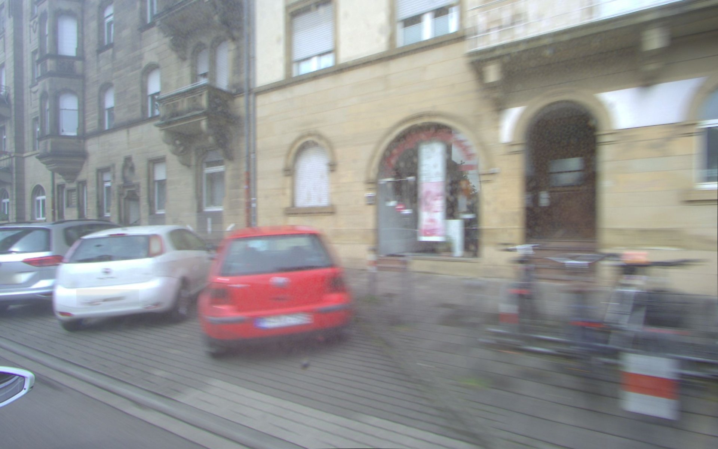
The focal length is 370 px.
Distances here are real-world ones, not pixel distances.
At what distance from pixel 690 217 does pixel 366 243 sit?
650 cm

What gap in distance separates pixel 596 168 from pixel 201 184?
40.3 feet

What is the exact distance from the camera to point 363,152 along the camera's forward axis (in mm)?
9708

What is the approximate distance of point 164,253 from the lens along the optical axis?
5.58 metres

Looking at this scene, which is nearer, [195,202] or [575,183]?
[575,183]

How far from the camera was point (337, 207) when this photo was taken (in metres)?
10.2

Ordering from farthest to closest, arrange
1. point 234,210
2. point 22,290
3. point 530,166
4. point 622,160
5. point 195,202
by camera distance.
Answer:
point 195,202, point 234,210, point 530,166, point 622,160, point 22,290

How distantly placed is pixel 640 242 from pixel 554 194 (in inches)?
133

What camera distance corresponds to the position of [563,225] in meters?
9.79

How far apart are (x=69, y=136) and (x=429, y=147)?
17.7 m

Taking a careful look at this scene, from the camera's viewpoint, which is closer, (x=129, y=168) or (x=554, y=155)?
(x=554, y=155)

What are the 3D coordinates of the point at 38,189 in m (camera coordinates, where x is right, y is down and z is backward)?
(-18.50, -2.33, -21.18)

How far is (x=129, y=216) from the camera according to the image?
16.4 m

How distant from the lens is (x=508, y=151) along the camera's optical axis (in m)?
7.86

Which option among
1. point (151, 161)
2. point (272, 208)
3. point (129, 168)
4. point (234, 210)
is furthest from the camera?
point (129, 168)

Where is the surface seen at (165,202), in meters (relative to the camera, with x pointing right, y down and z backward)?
(-8.20, -1.18, -15.55)

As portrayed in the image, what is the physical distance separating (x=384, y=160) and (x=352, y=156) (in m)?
0.89

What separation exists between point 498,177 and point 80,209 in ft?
64.4

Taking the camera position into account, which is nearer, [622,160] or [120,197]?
[622,160]

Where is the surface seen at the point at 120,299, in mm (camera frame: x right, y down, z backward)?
(-3346, 923, -5152)

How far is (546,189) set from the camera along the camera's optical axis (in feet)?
32.9

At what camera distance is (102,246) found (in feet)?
18.5

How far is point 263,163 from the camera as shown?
38.2 ft
